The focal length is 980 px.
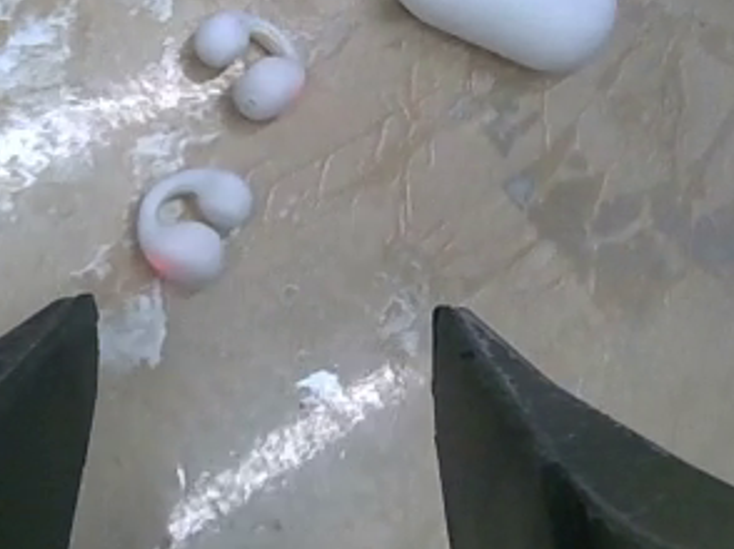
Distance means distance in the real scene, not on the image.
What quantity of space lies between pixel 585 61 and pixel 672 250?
6.3 cm

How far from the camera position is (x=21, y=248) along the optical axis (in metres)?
0.205

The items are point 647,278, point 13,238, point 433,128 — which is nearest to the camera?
point 13,238

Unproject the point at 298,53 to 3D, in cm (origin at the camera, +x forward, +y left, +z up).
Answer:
(23.7, 1.7, 5.5)

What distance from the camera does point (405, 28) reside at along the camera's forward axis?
0.251 metres

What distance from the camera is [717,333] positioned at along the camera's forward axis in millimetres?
286

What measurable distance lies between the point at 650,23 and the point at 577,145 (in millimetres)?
49

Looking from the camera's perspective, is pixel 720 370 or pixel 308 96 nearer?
pixel 308 96

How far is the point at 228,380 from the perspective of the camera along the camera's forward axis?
0.223 meters

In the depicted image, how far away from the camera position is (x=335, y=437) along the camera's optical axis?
233 millimetres

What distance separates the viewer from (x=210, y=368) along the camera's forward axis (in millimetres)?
221

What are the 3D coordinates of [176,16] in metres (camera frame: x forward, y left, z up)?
(0.224, 0.045, 0.061)

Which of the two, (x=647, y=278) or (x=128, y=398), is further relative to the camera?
(x=647, y=278)

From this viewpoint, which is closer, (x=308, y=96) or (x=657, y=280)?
(x=308, y=96)

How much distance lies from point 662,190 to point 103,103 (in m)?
0.160

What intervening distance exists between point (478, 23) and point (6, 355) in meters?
0.162

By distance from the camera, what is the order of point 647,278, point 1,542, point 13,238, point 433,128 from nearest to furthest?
point 1,542, point 13,238, point 433,128, point 647,278

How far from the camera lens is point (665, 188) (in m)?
0.284

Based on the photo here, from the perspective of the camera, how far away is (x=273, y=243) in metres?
0.230

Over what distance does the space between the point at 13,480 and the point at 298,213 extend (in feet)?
0.443

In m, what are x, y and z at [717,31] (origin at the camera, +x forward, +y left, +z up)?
(0.299, -0.108, 0.075)

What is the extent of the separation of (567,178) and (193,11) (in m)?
0.111

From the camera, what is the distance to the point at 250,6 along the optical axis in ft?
0.765
